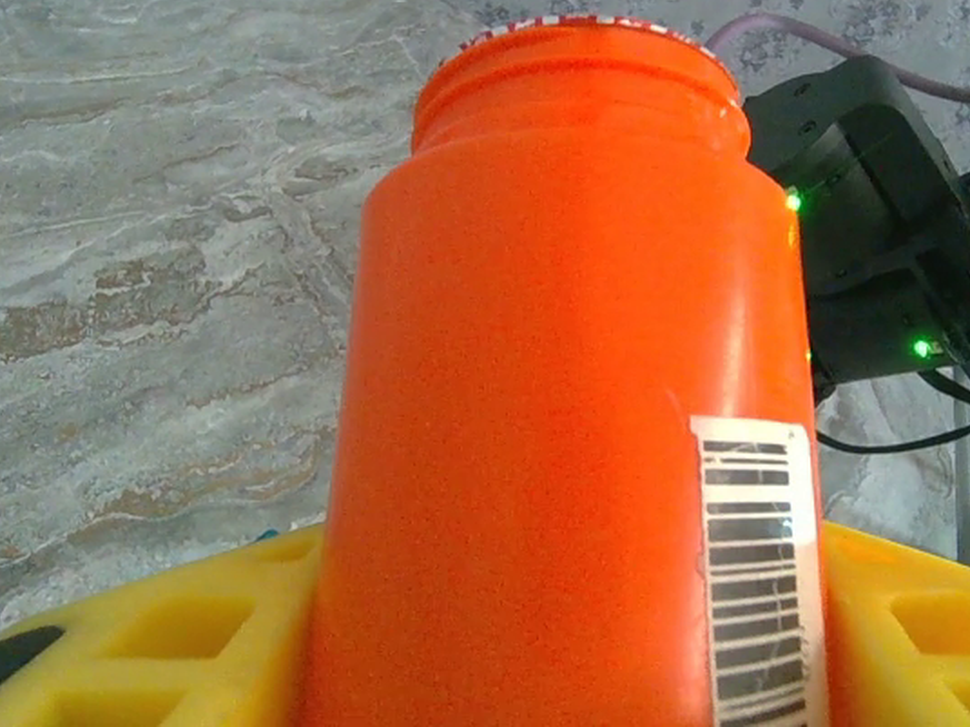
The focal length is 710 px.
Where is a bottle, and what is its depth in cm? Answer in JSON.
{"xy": [568, 401], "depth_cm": 5.9}
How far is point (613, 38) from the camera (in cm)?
7.4
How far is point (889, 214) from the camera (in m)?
0.243
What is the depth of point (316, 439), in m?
0.328
